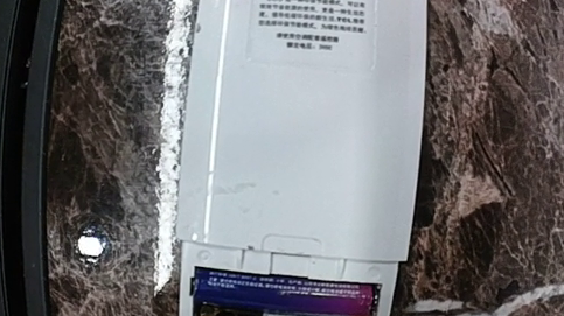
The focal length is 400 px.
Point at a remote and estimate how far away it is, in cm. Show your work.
Location: (303, 84)
Edges: (183, 143), (419, 164)
Apparent size = sqrt((419 - 183)**2 + (164 - 143)**2) = 237 px
True size ~ 5.3 cm
Depth = focal length * true size / apparent size = 400 * 5.3 / 237 = 8.9 cm
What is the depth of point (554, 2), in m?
0.099
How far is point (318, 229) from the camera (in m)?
0.086
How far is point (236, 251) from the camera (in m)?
0.089
